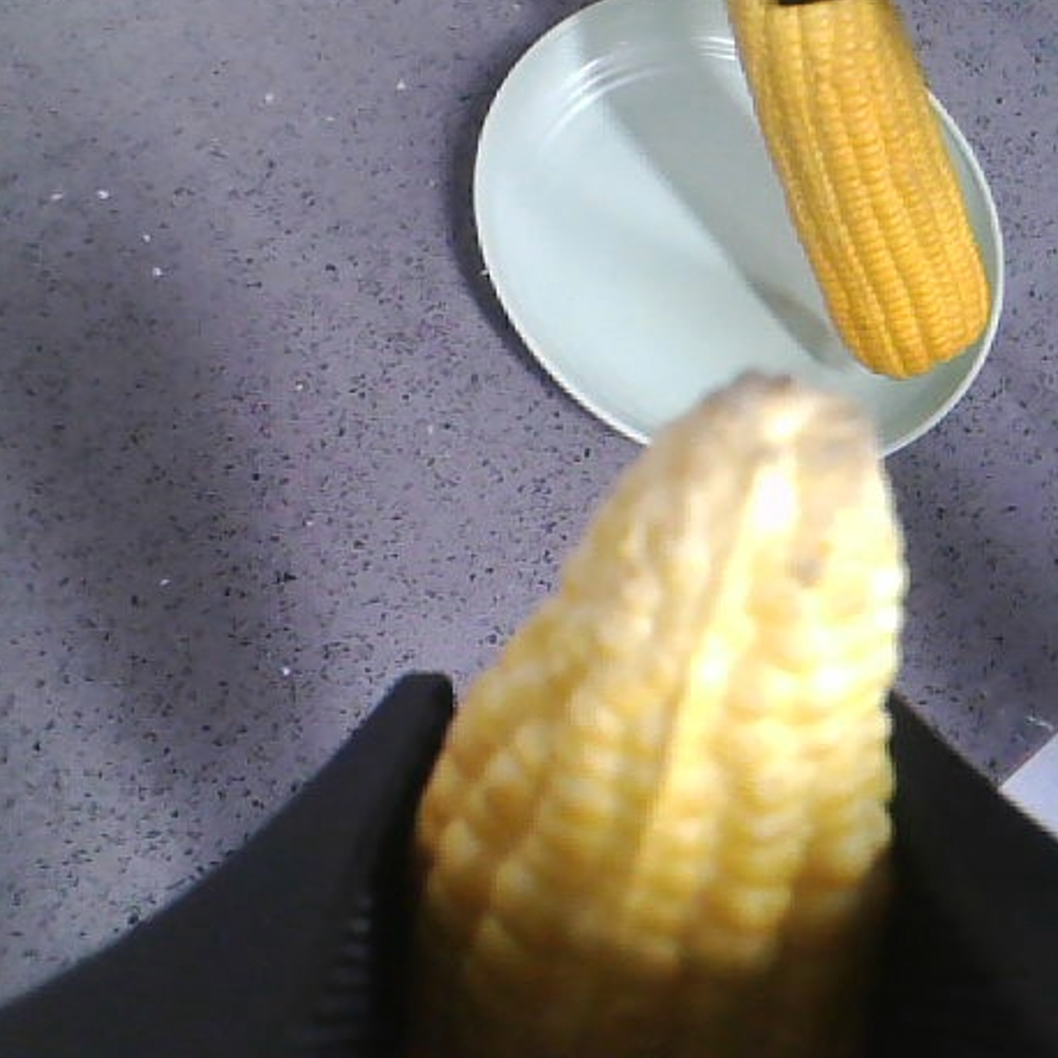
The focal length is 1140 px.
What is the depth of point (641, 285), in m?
0.41
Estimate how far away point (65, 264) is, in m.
0.38
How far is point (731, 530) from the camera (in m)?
0.09
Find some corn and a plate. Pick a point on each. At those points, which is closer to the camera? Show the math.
Corn: pixel (657, 825), depth: about 8.2 cm
Plate: pixel (645, 262), depth: about 41.7 cm
Comparison: 8.2 < 41.7
Answer: corn
